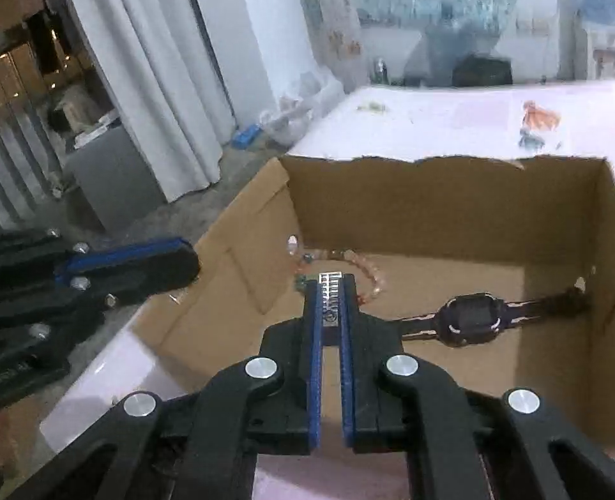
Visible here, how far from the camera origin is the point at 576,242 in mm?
283

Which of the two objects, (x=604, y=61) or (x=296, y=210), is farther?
(x=604, y=61)

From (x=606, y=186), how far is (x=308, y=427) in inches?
10.95

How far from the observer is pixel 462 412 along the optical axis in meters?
0.066

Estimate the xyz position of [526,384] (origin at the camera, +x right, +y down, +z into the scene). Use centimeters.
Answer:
(15.6, 10.3, 24.3)

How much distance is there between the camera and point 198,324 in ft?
0.954

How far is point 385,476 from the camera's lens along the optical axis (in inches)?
9.17

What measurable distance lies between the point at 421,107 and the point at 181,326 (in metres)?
0.545

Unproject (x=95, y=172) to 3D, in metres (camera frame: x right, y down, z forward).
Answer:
(-0.841, -0.280, 1.367)

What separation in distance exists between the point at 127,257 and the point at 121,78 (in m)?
1.441

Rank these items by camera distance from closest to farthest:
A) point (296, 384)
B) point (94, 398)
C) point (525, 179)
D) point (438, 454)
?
point (438, 454) < point (296, 384) < point (525, 179) < point (94, 398)

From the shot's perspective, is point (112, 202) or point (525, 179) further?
point (112, 202)

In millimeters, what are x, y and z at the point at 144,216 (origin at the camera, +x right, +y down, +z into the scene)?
(-696, -128, 1574)

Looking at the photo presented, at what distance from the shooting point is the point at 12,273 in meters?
0.133

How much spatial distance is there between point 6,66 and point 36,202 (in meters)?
0.883

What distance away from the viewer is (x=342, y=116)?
0.652 metres

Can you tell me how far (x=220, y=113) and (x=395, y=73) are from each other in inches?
38.42

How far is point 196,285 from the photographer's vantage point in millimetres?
286

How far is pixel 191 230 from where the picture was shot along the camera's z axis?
139.8cm

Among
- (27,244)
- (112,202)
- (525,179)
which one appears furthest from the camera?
(112,202)

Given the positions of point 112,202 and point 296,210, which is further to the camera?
point 112,202

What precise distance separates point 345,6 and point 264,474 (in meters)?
1.965

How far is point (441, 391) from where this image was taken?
0.072m
